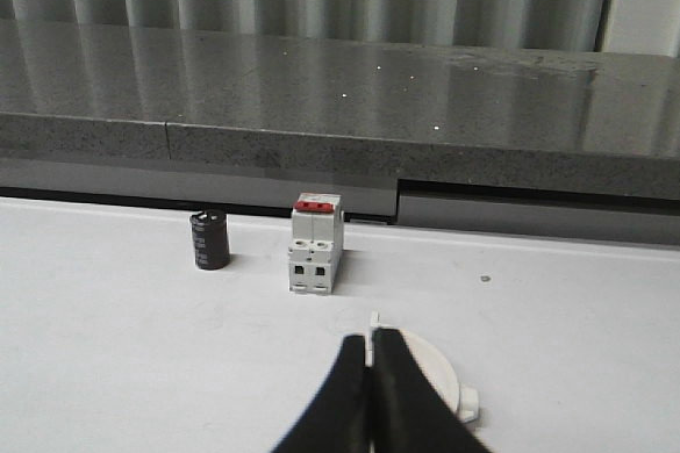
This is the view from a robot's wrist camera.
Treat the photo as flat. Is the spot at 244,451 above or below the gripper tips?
below
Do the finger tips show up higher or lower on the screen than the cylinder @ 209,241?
lower
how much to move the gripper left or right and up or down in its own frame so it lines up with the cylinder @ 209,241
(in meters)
0.143 to the left, 0.121 down
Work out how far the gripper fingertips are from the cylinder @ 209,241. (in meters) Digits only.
0.407
